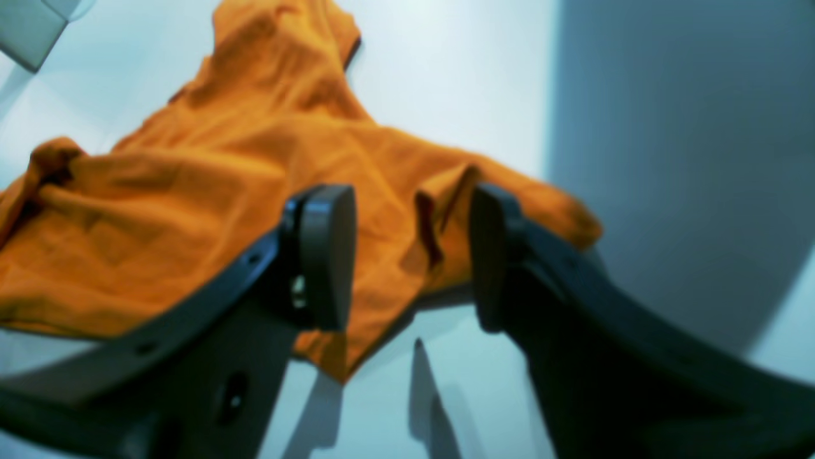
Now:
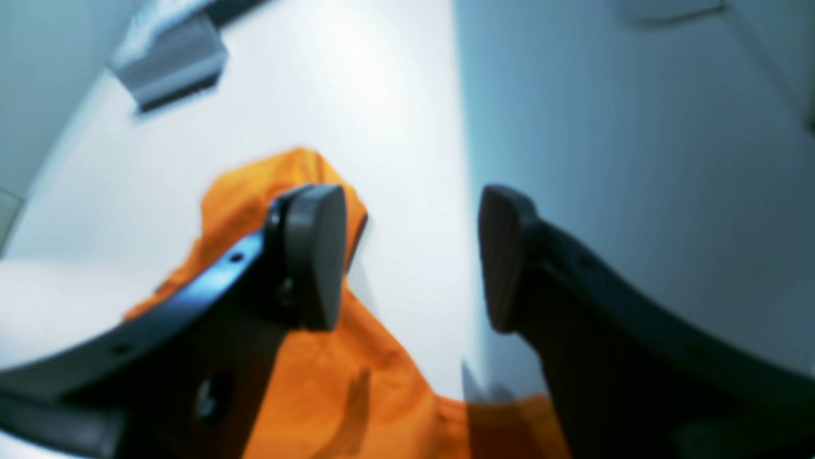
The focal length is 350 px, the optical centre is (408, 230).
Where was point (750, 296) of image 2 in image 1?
[774, 150]
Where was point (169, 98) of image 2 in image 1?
out of view
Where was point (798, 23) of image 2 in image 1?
out of view
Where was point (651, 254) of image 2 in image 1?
[699, 110]
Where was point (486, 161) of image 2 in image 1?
[562, 17]
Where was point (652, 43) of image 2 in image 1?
out of view
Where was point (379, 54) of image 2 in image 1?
out of view
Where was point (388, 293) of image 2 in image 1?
[448, 122]
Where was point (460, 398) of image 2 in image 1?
hidden
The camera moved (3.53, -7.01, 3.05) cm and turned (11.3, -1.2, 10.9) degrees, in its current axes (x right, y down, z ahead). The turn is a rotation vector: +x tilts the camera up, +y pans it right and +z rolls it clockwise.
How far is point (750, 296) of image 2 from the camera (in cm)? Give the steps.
Match in image 1: (774, 150)
Lens distortion: small
Corrected for the turn = (774, 150) rotated by (-11.3, 1.2, -10.9) degrees = (758, 153)
Parallax in y = 153 - 296 = -143 px
Pixels from centre = 153 - 230 = -77 px
Depth = (focal length * move down - pixels from centre * move ahead) / parallax = (350 * (-7.01) - (-77) * 3.05) / (-143) = (-2453.5 - (-234.85)) / (-143) = -2218.65 / (-143) = 15.5 cm
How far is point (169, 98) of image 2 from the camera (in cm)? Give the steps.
Match in image 1: out of view, so can't triangulate
Estimated depth: about 49.5 cm
